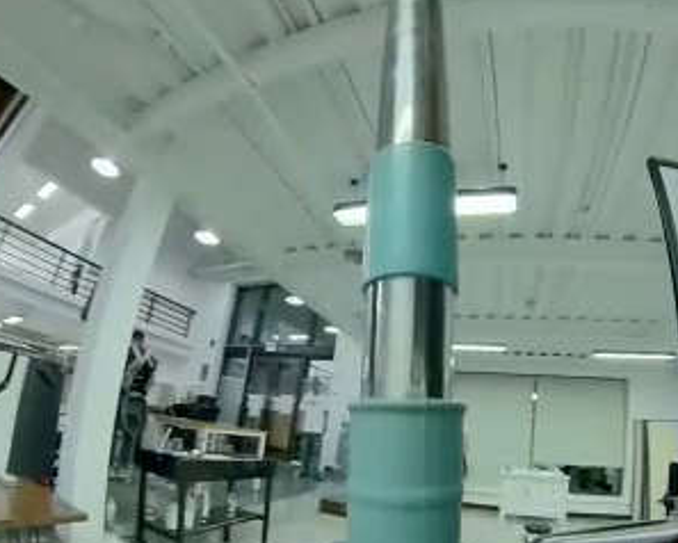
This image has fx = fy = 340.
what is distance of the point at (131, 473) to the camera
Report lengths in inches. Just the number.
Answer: 136.3
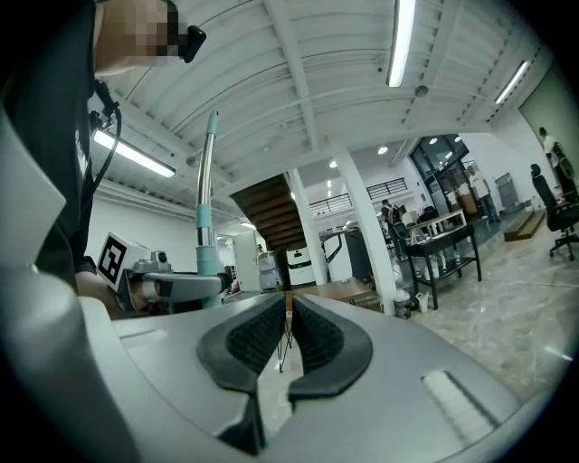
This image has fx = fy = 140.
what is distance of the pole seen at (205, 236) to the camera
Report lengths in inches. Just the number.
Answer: 6.9
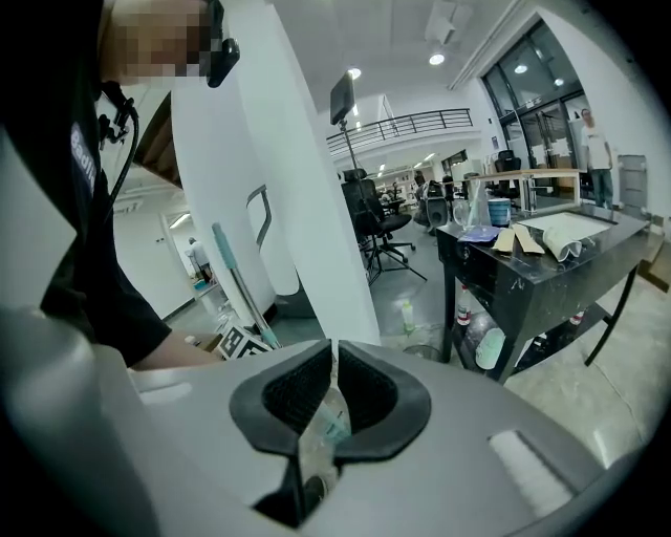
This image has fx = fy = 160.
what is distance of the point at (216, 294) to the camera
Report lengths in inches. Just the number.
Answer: 105.9
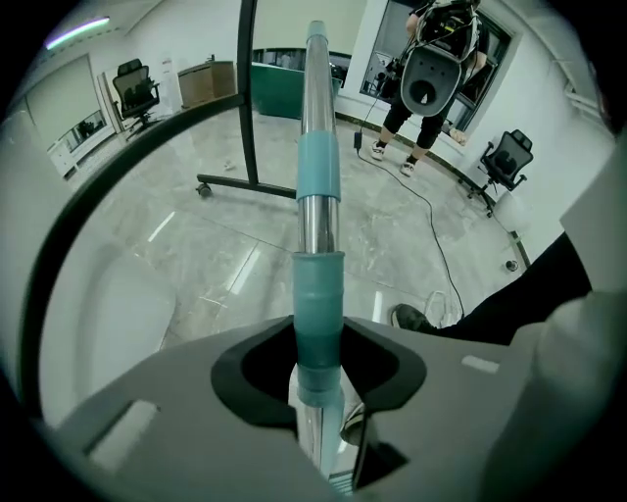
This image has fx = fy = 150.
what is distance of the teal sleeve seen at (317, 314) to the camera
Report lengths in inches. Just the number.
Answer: 3.0
